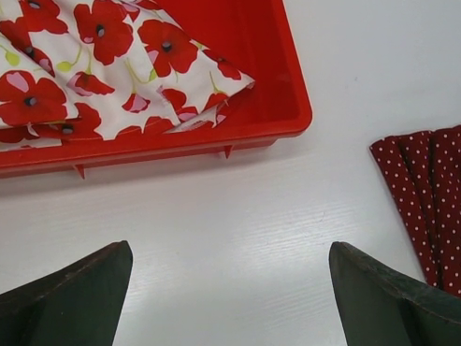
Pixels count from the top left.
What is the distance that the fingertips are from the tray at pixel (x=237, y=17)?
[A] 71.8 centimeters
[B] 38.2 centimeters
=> B
